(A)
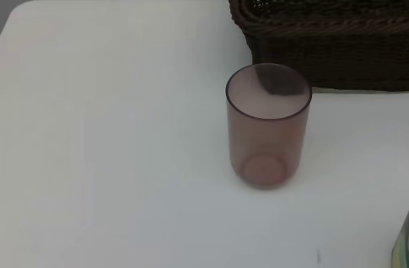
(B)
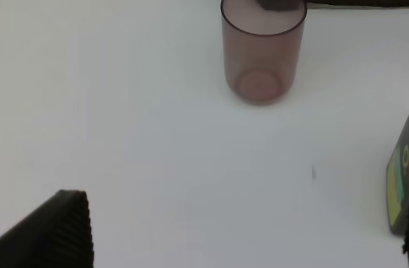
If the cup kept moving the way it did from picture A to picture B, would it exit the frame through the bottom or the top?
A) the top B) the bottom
A)
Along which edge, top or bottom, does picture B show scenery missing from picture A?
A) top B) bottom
B)
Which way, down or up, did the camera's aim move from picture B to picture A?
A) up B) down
A)
